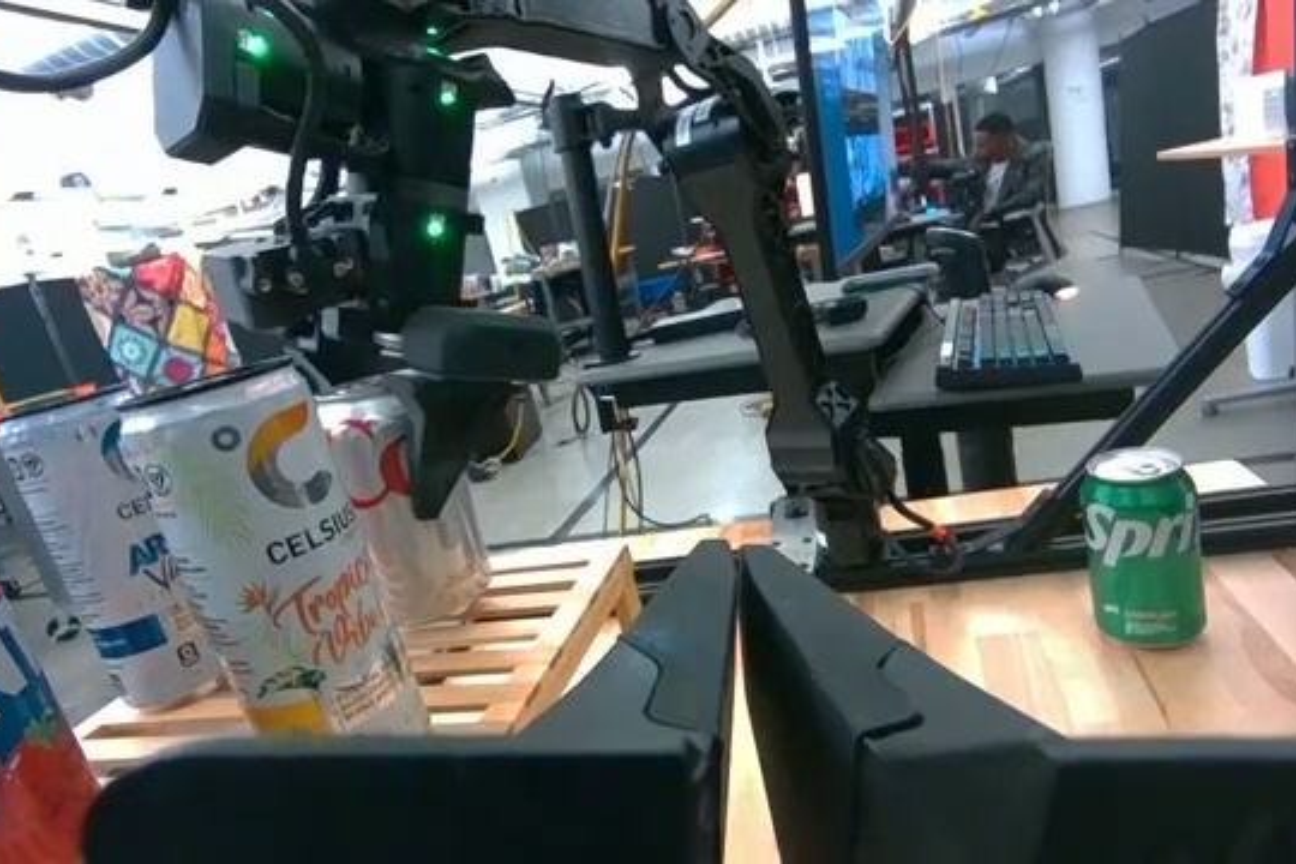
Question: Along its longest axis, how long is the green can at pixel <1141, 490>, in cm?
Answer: Roughly 12.8 cm at its longest.

